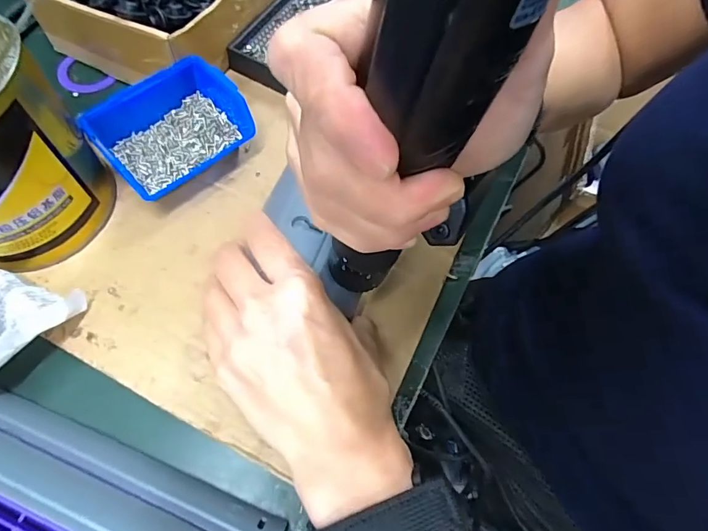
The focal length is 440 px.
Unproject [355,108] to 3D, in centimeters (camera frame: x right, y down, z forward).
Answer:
(0.0, -4.2, 11.7)

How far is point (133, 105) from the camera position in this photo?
1.086ft

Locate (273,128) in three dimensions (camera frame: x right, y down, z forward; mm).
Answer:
(-72, -119, 378)

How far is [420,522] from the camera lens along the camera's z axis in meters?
0.175

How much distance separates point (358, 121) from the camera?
118 mm

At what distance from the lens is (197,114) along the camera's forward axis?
0.357m

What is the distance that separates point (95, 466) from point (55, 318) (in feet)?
0.315

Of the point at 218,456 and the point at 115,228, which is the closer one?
the point at 218,456

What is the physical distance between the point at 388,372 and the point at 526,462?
0.381ft

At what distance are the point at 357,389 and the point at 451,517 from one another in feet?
0.202

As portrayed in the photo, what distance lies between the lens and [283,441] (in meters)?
0.197

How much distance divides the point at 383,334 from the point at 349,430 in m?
0.115

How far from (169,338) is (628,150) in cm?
27.8

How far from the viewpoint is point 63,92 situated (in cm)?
37.8

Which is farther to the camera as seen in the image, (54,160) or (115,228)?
(115,228)

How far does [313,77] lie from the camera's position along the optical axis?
117 mm

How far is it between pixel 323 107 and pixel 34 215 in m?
0.248

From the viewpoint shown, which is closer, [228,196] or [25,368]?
[25,368]

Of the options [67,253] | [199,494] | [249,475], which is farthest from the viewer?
[67,253]

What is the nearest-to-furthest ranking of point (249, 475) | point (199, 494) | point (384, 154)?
1. point (384, 154)
2. point (199, 494)
3. point (249, 475)

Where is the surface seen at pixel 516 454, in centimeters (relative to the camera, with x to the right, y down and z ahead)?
(11.2, 13.2, 32.1)

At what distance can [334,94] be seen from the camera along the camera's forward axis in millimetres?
117

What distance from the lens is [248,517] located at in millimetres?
243
